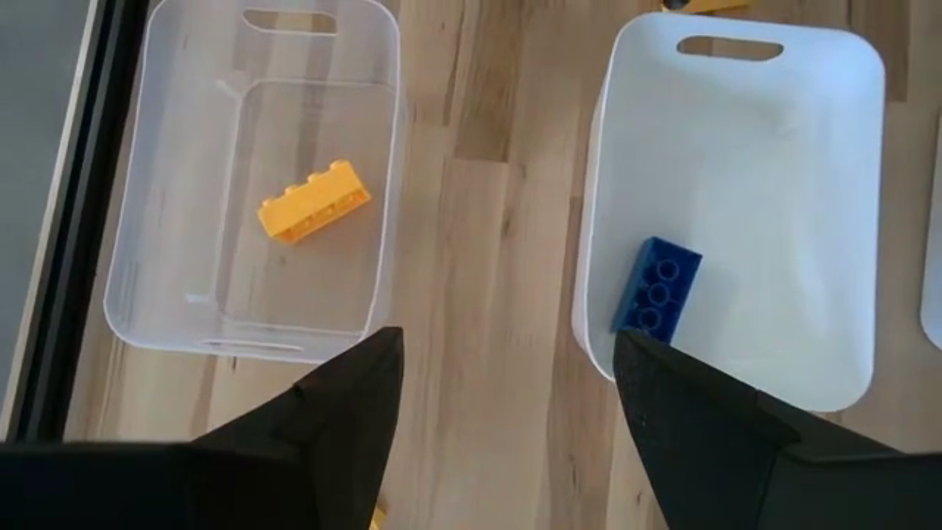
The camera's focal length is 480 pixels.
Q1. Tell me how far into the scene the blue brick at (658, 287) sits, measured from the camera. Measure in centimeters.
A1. 29.3 centimeters

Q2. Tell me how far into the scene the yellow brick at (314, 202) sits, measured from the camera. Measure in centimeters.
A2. 29.3 centimeters

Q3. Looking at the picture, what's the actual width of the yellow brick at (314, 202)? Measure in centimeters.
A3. 3.1 centimeters

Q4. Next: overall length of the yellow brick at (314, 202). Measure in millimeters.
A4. 65 millimeters

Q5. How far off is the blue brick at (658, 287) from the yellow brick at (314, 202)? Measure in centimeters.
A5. 21.8 centimeters

